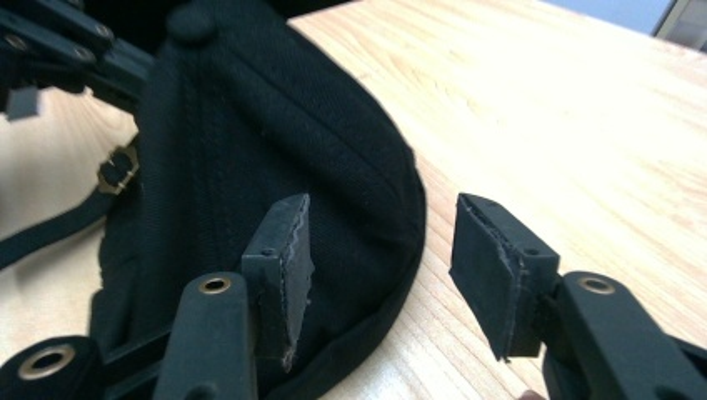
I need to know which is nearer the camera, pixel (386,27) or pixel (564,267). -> Pixel (564,267).
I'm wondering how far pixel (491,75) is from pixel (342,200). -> roughly 24 cm
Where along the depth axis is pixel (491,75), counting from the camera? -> About 32 cm from the camera.
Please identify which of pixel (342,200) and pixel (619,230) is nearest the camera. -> Pixel (342,200) is the nearer one.
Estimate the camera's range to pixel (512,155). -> It's about 24 cm away.
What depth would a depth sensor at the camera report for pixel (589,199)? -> Close to 22 cm.
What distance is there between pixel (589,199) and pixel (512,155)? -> That's roughly 5 cm.
